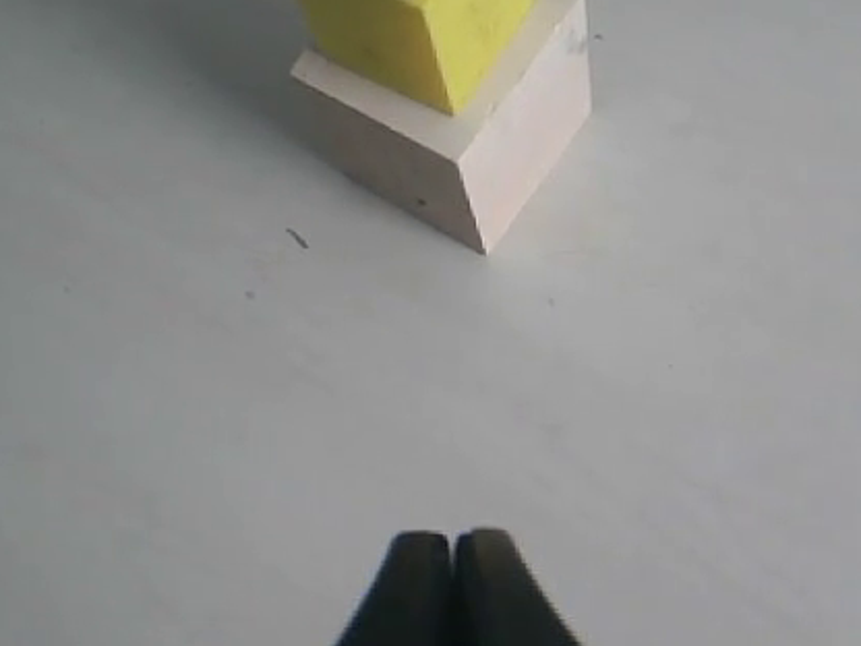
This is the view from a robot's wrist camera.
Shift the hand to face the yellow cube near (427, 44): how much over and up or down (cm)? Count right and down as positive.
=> (-0.3, -4.4)
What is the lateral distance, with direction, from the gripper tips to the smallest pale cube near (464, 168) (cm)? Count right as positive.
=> 1.0
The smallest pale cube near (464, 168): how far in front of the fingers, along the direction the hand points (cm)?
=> 25.6
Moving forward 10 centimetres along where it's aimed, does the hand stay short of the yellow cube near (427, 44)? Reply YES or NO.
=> YES.
